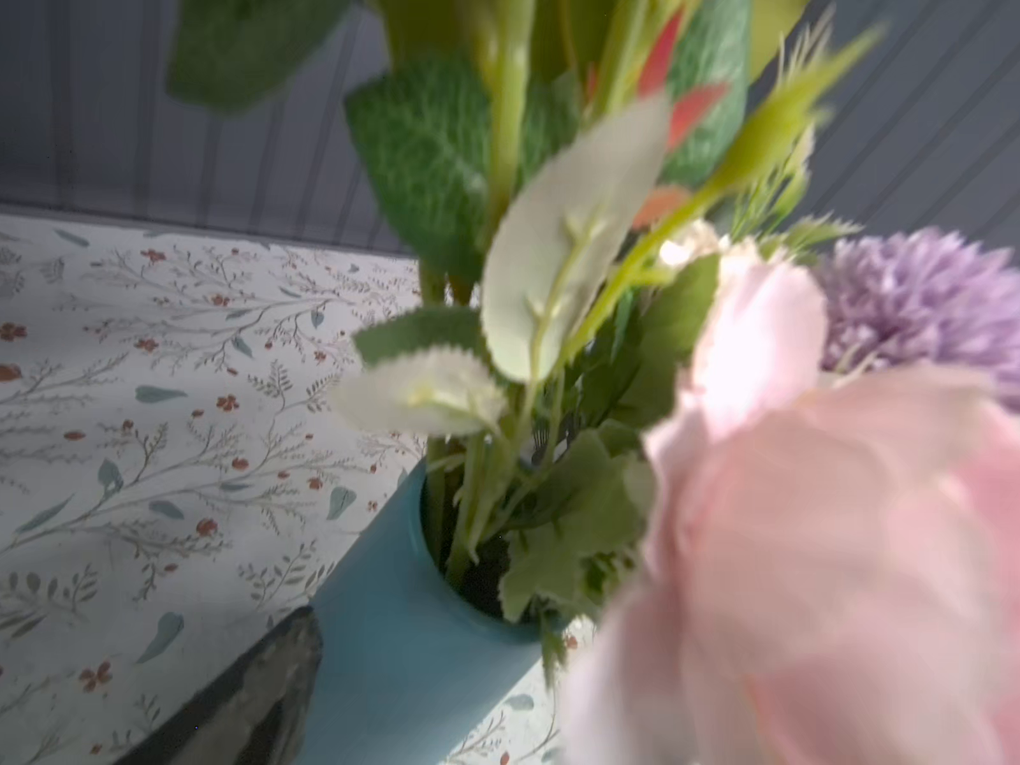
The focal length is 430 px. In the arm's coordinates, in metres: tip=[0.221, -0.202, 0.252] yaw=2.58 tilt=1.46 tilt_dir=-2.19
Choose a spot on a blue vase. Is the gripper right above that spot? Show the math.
Blue vase: at (408, 636)
Where the gripper would land: below the image
Gap right in the image ≈ -0.014 m
Gap up in the image ≈ 0.017 m
Image right, in the arm's axes = (cos(yaw), sin(yaw)) = (cos(2.58), sin(2.58)) = (-0.846, 0.533)
Image up, in the arm's axes = (-sin(yaw), cos(yaw)) = (-0.533, -0.846)
Move = gap right * image right + gap up * image up = -0.014 * (-0.846, 0.533) + 0.017 * (-0.533, -0.846) = (0.003, -0.022) m
Goal = tip + move = (0.221, -0.202) + (0.003, -0.022) = (0.224, -0.224) m
Length of the move = sqrt(0.003^2 + (-0.022)^2) = 0.022 m
Lined up (within 0.02 m)? 0.022 >= 0.02, so no
